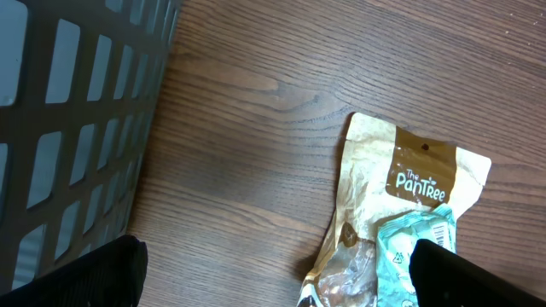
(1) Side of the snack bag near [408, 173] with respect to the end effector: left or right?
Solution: Confirmed: right.
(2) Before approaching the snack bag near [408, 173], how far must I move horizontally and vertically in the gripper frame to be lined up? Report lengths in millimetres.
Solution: Shift 120mm to the right and 52mm down.
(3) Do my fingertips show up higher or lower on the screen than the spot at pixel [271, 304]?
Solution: In the image, the fingertips appear higher than the spot at pixel [271, 304].
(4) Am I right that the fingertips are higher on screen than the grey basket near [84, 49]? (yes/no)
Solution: No.
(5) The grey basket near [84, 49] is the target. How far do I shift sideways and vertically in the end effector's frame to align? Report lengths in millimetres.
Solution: It's 73mm to the left and 62mm up.
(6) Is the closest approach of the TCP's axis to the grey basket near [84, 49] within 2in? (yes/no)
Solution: no
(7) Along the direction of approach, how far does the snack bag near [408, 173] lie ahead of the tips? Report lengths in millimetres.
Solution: 145mm.
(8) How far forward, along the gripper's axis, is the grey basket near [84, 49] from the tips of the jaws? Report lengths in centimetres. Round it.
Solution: Around 4cm to go.
